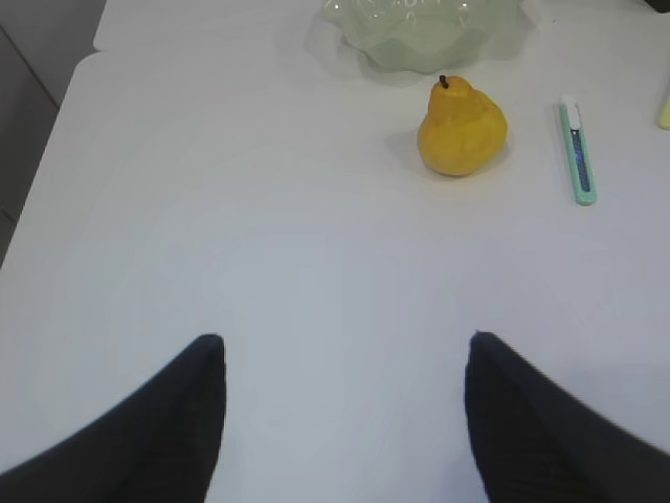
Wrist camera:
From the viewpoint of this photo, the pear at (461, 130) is 41.4 cm away.
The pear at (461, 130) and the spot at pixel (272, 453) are 27.9 cm apart.
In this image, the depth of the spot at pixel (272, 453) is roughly 34.5 cm.
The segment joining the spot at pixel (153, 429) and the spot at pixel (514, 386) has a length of 6.1 cm.
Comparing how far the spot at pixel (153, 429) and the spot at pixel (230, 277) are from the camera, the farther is the spot at pixel (230, 277).
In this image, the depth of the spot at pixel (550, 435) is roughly 7.8 cm.
